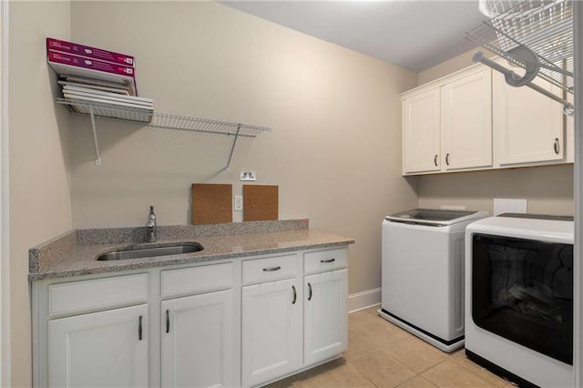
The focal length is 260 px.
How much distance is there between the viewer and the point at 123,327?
49.0 inches

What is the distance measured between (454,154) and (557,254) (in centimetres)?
120

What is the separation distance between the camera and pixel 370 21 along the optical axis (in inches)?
86.1

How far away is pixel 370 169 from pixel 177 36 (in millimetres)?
2051

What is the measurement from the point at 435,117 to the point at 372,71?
0.81 m

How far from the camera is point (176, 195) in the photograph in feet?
6.20

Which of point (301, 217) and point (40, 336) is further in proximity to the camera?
point (301, 217)

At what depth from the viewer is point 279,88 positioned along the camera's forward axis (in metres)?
2.27

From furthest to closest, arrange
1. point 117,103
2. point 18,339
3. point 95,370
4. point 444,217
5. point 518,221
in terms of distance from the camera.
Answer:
point 444,217, point 518,221, point 117,103, point 95,370, point 18,339

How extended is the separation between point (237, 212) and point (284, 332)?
0.93 m

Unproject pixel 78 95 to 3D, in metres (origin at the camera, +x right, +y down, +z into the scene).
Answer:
(-1.11, -0.52, 1.38)

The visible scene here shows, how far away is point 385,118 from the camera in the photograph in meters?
2.86

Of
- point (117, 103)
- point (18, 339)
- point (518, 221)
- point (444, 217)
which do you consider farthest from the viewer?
point (444, 217)

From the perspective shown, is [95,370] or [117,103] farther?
[117,103]

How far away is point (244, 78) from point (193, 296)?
164cm

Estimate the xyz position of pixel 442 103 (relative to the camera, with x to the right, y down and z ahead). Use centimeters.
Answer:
(143, -86, 251)

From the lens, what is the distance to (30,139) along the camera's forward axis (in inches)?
44.0

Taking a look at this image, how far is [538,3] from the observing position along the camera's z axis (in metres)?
0.86

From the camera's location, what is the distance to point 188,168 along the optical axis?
76.0 inches

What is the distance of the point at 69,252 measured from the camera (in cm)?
145

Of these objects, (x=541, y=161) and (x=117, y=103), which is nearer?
(x=117, y=103)

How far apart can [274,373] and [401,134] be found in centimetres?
259

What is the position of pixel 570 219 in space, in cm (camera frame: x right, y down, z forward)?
(188, 17, 177)
